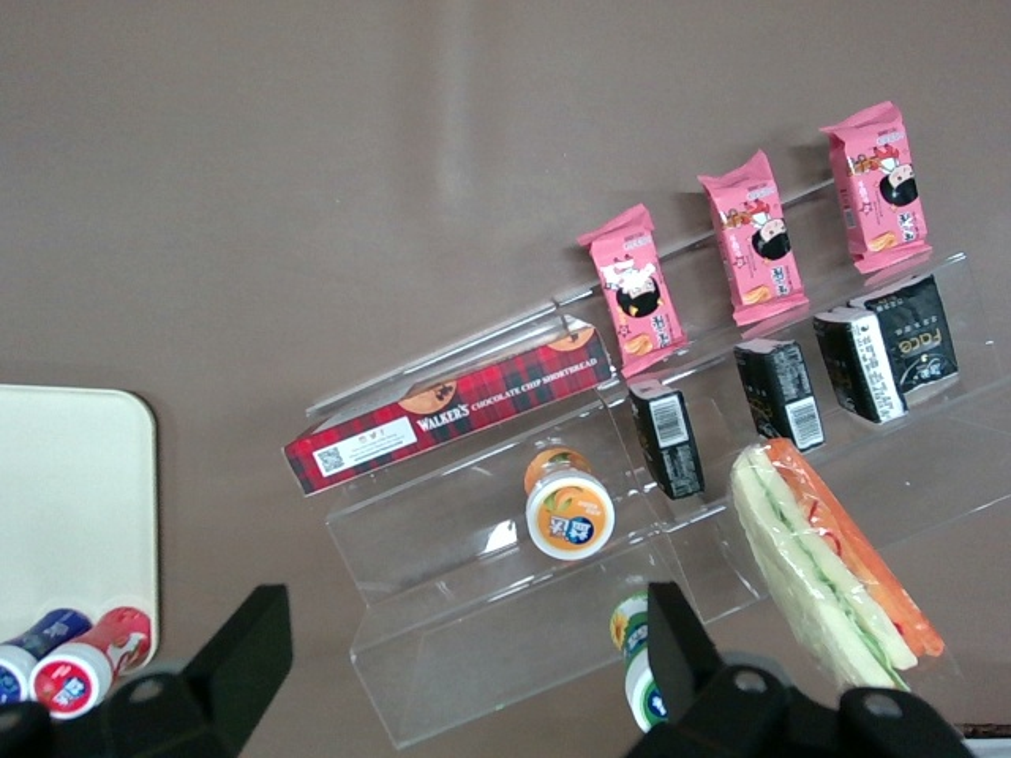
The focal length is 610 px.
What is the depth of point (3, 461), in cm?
54.2
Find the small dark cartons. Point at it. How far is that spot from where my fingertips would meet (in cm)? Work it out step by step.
Where the fingertips would meet: at (474, 588), depth: about 15.5 cm
Small dark cartons: at (784, 394), depth: about 40.1 cm
Forward = object depth - fingertip depth = 40.1 - 15.5 = 24.6 cm
Right of the fingertips: about 18.9 cm
Down from the fingertips: about -4.4 cm
Straight-line distance = sqrt(forward^2 + right^2 + down^2) = sqrt(24.6^2 + 18.9^2 + (-4.4)^2) = 31.3 cm
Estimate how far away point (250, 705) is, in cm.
11.7
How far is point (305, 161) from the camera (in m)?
0.519
